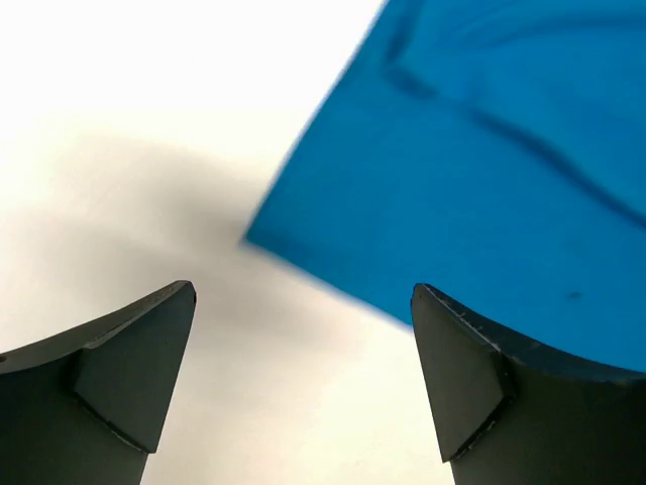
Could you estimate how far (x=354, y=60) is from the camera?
23.6 cm

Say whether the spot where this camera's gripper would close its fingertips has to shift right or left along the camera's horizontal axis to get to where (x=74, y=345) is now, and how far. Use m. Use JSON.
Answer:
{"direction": "left", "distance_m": 0.047}

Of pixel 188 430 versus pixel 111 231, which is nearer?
pixel 111 231

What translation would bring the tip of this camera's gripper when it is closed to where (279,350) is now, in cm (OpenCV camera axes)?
(-2.1, 5.9, 14.1)

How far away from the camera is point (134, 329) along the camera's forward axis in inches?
4.04

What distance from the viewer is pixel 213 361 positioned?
0.29 m

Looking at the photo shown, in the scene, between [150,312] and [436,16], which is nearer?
[150,312]

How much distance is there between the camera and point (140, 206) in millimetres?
247

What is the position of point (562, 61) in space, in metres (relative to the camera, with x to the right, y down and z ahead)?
(0.158, -0.118, 0.251)

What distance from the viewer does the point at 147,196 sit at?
246 millimetres

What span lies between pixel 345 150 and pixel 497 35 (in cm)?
11.5

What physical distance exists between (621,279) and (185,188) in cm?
33.3

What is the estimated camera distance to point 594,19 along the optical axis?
245 millimetres

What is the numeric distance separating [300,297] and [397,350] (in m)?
0.09

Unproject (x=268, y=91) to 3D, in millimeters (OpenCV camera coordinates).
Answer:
(-28, -92, 235)

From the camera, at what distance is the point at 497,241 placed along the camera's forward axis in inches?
11.21

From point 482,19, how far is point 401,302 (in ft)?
0.62

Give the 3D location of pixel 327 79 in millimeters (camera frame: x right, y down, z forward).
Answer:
(7, -100, 237)

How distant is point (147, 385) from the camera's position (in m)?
0.11

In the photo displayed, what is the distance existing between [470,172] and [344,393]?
0.19 m

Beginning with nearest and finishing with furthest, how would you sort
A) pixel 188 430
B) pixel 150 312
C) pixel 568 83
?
1. pixel 150 312
2. pixel 568 83
3. pixel 188 430

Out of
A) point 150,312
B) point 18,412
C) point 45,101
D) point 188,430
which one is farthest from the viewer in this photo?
point 188,430

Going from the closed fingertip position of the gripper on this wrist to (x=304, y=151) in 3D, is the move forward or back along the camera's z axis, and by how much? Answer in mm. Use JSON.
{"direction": "forward", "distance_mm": 99}

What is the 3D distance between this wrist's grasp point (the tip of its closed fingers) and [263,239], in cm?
11.9

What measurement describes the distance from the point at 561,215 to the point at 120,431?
302 mm

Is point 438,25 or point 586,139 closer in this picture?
point 438,25

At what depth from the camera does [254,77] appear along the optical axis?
0.23m
